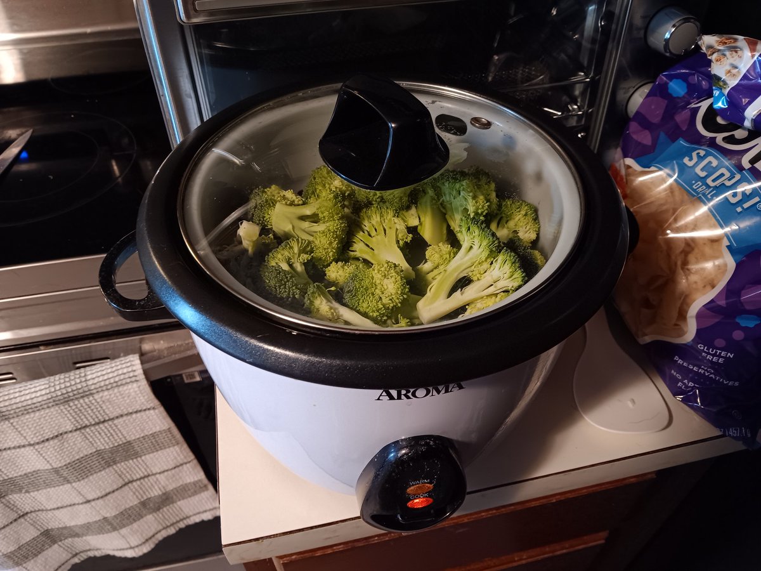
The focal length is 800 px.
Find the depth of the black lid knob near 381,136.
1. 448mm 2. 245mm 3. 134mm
1
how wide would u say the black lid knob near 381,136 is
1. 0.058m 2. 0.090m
1
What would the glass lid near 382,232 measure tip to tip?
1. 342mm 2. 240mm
2
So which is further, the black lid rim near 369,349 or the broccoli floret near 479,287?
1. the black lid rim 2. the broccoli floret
2
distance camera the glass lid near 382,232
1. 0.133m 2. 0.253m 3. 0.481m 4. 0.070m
3
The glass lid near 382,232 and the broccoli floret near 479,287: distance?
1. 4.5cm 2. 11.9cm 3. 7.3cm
3
